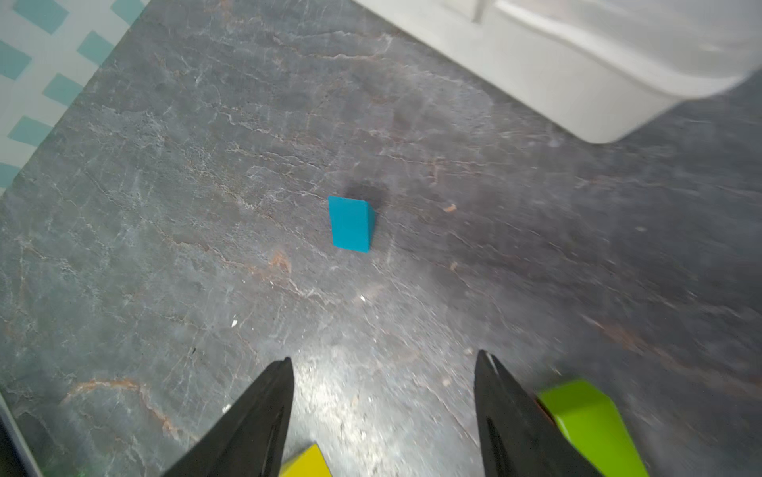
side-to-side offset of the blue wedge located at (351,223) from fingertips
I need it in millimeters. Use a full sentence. The lateral shift required before the jaws line up with the blue wedge located at (351,223) is 19 mm to the left.
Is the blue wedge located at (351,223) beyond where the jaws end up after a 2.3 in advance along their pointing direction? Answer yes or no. Yes
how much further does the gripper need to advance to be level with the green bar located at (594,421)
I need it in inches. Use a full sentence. Ignoring sideways offset, the green bar located at (594,421) is ahead of the fingertips along the approach axis by 0.8 in.
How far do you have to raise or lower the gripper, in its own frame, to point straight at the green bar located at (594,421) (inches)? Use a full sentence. In the gripper's own frame, the vertical correction needed to align with the green bar located at (594,421) is 2.2 in down.
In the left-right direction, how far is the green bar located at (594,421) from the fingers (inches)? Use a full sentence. Centering the tool tip on the green bar located at (594,421) calls for a sideways translation of 4.5 in to the right.
